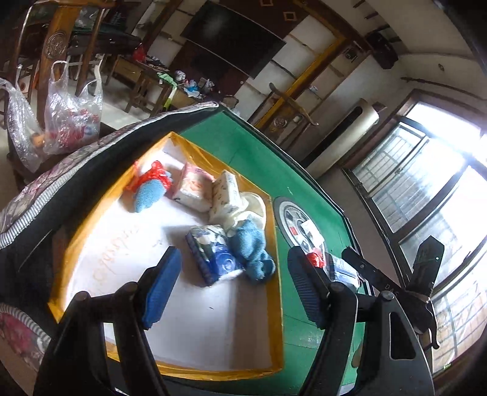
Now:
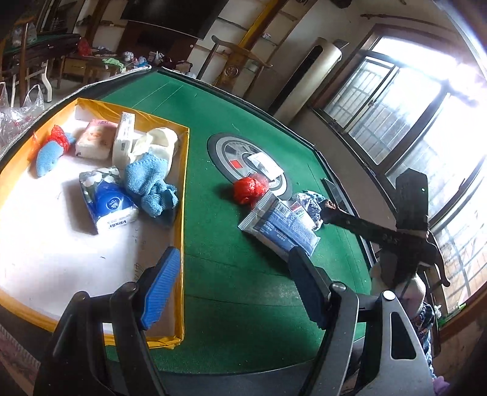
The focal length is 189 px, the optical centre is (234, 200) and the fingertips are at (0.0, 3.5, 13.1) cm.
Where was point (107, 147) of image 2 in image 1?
[209, 202]
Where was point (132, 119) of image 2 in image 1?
[235, 182]
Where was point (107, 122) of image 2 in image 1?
[202, 171]
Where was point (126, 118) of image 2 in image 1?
[230, 180]
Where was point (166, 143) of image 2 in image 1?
[261, 213]
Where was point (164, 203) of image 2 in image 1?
[265, 269]
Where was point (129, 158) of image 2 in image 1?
[234, 222]
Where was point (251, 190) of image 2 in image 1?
[317, 264]
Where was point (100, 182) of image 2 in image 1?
[215, 242]
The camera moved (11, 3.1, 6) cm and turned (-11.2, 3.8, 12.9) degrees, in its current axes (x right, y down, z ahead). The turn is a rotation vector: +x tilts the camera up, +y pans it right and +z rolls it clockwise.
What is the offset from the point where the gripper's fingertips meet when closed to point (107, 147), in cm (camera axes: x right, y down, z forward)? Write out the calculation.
Match in image 1: (209, 202)
Lens distortion: too large to triangulate
Depth by eye ~ 20.1 cm
Right of the camera ~ -16.7 cm
Down from the camera ~ -7.0 cm
From the fingertips = (right, down, depth) - fingertips = (-16.7, -7.0, 20.1) - (0.0, 3.5, 13.1) = (-16.7, -10.5, 7.0) cm
Would closing now pinch that exact spot? no
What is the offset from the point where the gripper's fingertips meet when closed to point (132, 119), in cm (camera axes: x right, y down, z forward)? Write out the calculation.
Match in image 1: (235, 182)
Lens distortion: too large to triangulate
Depth by eye ~ 21.5 cm
Right of the camera ~ -14.0 cm
Down from the camera ~ -11.1 cm
From the fingertips = (right, down, depth) - fingertips = (-14.0, -11.1, 21.5) - (0.0, 3.5, 13.1) = (-14.0, -14.6, 8.4) cm
Would closing now pinch that exact spot? no
